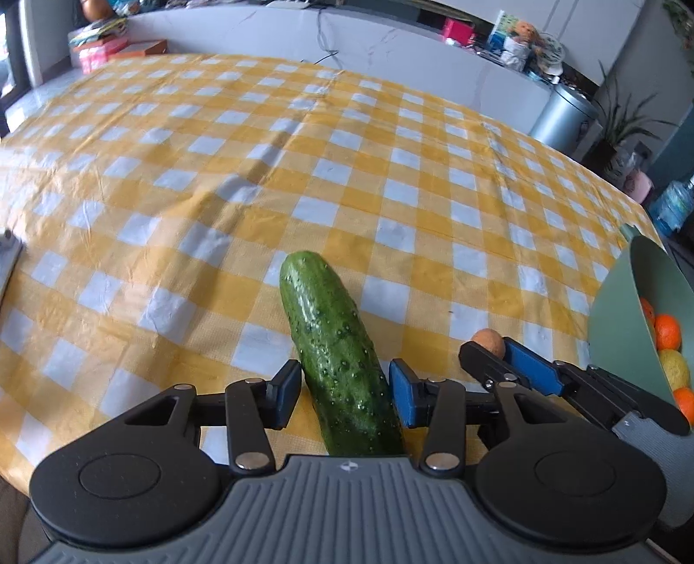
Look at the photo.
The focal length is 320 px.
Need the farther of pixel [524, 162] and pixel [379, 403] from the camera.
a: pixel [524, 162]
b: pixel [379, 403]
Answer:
a
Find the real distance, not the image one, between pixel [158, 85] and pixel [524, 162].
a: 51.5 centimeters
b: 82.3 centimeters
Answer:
a
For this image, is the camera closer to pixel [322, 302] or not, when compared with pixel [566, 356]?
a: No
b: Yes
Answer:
b
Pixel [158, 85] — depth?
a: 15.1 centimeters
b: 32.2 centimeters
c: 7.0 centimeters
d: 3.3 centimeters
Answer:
b
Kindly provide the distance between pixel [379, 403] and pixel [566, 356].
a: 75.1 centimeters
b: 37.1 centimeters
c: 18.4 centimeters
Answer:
c
